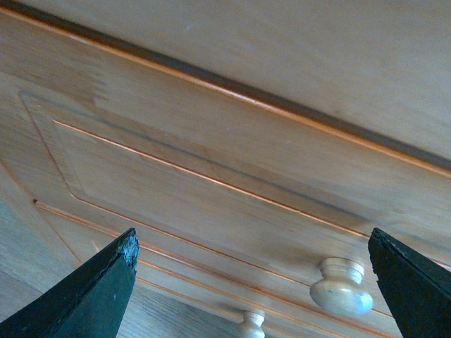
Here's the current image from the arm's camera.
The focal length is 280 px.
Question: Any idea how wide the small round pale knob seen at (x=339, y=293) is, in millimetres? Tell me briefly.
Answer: Approximately 20 mm.

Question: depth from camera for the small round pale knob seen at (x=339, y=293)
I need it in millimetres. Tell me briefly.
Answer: Approximately 108 mm.

